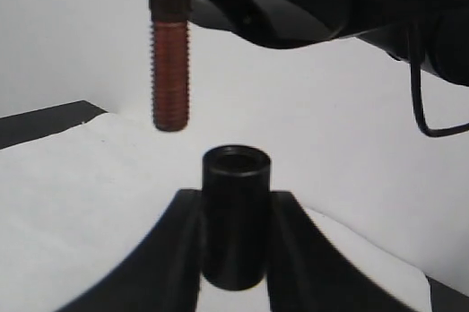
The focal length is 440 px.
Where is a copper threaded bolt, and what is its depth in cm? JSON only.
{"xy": [169, 35], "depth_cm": 10.3}
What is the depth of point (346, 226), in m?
0.74
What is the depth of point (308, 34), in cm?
15.3
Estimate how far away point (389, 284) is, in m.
0.63
